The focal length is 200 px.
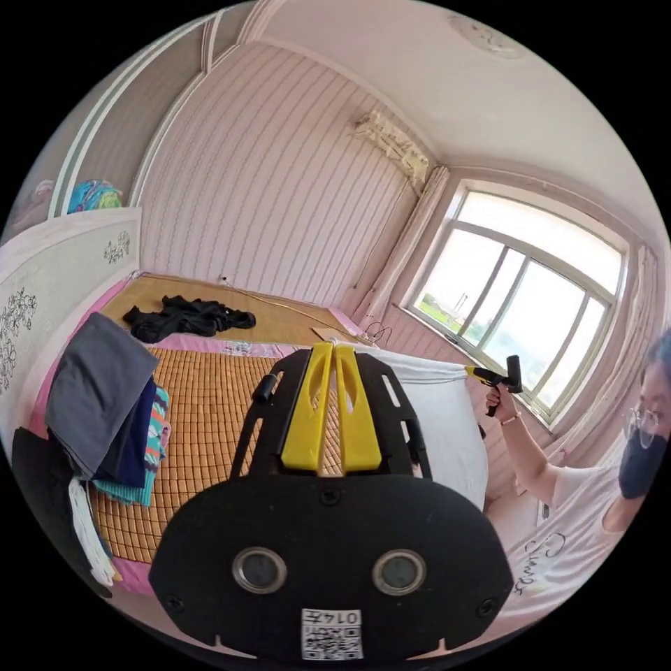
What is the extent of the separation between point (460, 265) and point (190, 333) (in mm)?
2733

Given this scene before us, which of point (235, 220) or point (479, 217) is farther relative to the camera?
point (479, 217)

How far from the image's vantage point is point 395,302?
2.535m

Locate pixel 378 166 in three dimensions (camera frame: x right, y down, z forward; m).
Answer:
(0.464, -2.038, 1.725)

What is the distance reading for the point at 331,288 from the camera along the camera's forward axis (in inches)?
95.88

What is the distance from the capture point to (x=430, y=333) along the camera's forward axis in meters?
2.128

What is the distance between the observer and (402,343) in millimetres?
2394

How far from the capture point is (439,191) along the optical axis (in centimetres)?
190.1

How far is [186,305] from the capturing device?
100.4cm

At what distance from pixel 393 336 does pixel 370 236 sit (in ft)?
4.339

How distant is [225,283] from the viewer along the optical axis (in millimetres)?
1760

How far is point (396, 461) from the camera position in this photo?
0.059 m

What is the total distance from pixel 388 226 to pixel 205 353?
8.150 feet

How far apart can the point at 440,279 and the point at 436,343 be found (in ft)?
2.843

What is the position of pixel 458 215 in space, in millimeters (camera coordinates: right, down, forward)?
(1624, -1697, 2035)

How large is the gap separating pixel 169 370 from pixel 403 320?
239.1 cm

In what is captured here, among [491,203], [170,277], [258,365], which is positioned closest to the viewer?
[258,365]

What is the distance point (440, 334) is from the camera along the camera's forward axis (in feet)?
6.678

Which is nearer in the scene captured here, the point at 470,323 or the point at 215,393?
the point at 215,393

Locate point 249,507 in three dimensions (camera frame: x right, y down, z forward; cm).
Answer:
(-2.6, 4.7, 4.0)

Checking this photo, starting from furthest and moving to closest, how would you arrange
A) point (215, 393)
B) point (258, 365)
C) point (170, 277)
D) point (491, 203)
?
point (491, 203)
point (170, 277)
point (258, 365)
point (215, 393)

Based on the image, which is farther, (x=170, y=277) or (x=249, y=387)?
(x=170, y=277)

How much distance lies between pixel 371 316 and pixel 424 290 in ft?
2.666
